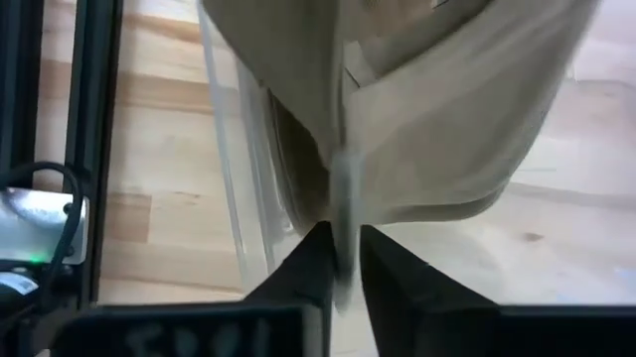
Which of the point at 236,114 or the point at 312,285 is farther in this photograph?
the point at 236,114

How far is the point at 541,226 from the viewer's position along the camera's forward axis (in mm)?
333

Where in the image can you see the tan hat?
(427,149)

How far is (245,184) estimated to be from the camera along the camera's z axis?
0.919 feet

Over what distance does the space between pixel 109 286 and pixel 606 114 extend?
505mm

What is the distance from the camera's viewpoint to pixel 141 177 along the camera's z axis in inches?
10.43

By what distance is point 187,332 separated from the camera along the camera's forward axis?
0.036 metres

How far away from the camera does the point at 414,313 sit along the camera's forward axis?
0.061 metres

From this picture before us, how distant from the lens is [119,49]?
25.4 cm

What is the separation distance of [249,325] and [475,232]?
32.5 cm

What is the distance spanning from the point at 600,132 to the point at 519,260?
0.160 meters

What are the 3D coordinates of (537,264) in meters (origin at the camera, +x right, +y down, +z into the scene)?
(0.227, 0.087, 0.335)

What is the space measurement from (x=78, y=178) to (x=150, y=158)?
0.173ft

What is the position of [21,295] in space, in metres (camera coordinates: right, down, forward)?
(-0.196, 0.075, 0.209)

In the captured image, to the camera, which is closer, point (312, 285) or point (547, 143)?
point (312, 285)

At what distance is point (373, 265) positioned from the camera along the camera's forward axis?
8.7 cm

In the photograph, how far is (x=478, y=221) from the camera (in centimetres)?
31.6

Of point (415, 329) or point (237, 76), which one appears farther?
point (237, 76)
